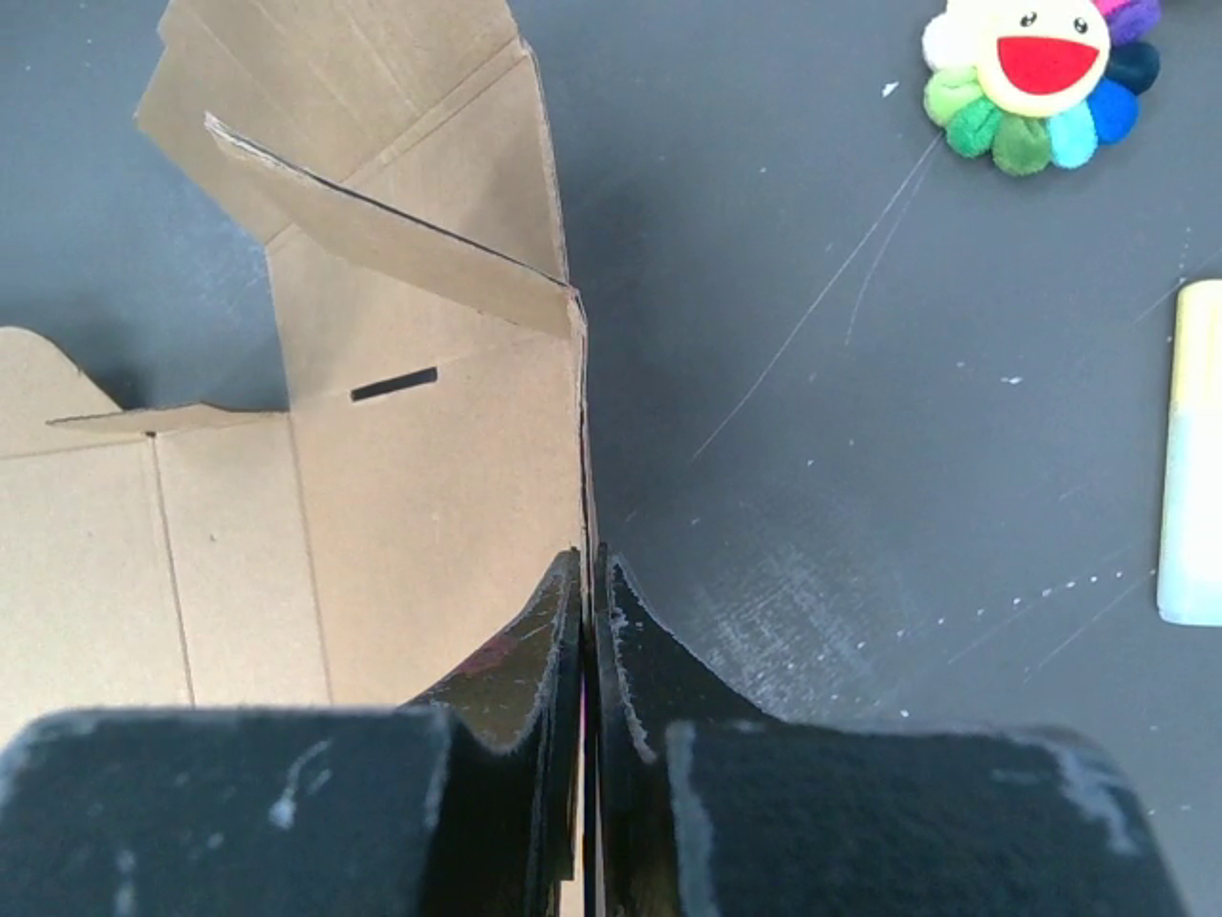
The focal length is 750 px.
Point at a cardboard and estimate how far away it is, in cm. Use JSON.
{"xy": [325, 553], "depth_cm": 29.1}
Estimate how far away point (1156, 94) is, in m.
0.255
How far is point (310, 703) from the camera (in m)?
0.301
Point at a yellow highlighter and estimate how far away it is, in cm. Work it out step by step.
Location: (1190, 568)
Edges: (1189, 287), (1189, 623)
Apparent size = 623 - 287 = 336 px
Actual size ≈ 11.6 cm
Depth = focal length * actual size / apparent size = 750 * 11.6 / 336 = 25.9 cm
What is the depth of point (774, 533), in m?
0.281
